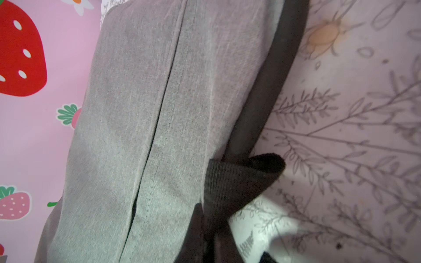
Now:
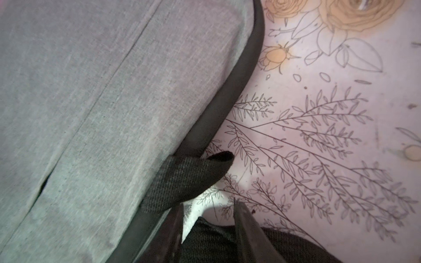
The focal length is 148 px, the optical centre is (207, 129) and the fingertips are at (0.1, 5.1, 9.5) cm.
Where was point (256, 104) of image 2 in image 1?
[309, 103]
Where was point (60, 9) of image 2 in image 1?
[119, 63]
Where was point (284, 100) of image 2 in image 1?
[351, 89]
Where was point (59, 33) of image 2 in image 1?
[122, 82]
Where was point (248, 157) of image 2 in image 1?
[314, 172]
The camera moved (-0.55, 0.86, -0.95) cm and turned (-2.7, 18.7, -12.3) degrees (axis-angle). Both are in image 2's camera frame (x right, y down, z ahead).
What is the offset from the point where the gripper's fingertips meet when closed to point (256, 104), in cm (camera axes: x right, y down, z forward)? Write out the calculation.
Match in image 1: (309, 103)
Lens distortion: small
Corrected for the turn = (309, 103) rotated by (2.7, -18.7, 12.3) degrees = (253, 115)
Shift in y = 115 - 104 = 11 px
Pixels from centre = 115 - 129 = -14 px
Depth = (focal length * move down - pixels from centre * move ahead) / shift = (148 * 0.86 - (-14) * (-0.95)) / 11 = (127.28 - 13.3) / 11 = 113.98 / 11 = 10.4 cm
Right of the camera = (x - centre x) * depth / focal length = (256 - 207) * 10.4 / 148 = 3.4 cm
Down from the camera = (y - centre y) * depth / focal length = (104 - 129) * 10.4 / 148 = -1.8 cm
From the fingertips = (right, down, depth) - fingertips = (3.4, -1.8, 10.4) - (0.1, 5.1, 9.5) = (3.3, -6.9, 0.9) cm
Is that point where the fingertips would close? no
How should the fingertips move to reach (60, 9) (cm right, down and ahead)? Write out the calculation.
Match in image 1: (119, 63)
Lens distortion: small
Corrected for the turn = (119, 63) rotated by (2.7, -18.7, 12.3) degrees = (56, 3)
Shift in y = 3 - 9 = -6 px, too small to triangulate
Depth ≈ 11.4 cm
Right of the camera ≈ -11.4 cm
Down from the camera ≈ -8.6 cm
From the fingertips = (right, down, depth) - fingertips = (-11.4, -8.6, 11.4) - (0.1, 5.1, 9.5) = (-11.5, -13.7, 1.9) cm
Is that point where the fingertips would close? no
